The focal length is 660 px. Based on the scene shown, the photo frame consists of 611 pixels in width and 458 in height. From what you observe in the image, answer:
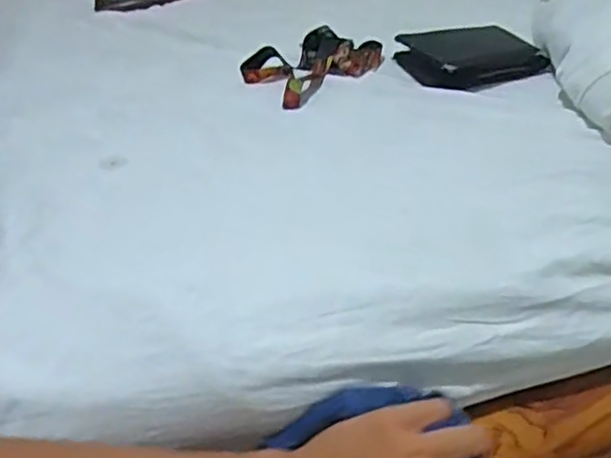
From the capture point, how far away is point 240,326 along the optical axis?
1.205 ft

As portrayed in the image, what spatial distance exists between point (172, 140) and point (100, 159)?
0.189ft

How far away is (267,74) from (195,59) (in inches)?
4.47

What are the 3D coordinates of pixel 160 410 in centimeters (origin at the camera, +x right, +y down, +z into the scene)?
(-7.7, 9.6, 35.3)

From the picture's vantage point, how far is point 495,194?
16.66 inches

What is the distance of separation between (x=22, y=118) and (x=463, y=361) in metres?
0.453

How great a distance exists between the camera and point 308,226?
0.419 meters

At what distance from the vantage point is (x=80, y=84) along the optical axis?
2.126 feet

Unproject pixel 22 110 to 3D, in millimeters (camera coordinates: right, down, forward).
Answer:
(-262, -110, 622)

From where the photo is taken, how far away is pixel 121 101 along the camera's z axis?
604 millimetres

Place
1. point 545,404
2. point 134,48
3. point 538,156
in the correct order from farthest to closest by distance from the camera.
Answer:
point 134,48, point 538,156, point 545,404

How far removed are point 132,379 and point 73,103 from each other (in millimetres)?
346

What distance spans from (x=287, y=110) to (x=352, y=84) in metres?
0.072

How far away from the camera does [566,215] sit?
0.402 meters

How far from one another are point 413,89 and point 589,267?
24.2cm

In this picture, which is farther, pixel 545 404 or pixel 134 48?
pixel 134 48

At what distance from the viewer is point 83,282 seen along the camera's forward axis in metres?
0.401

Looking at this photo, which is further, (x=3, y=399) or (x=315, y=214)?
(x=315, y=214)

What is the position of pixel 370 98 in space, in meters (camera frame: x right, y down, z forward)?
(0.056, -0.111, 0.559)

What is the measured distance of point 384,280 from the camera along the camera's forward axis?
1.250ft

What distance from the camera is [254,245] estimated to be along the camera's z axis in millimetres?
411

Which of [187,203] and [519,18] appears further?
[519,18]

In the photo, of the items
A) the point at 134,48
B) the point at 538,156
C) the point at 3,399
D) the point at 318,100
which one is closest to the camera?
the point at 3,399
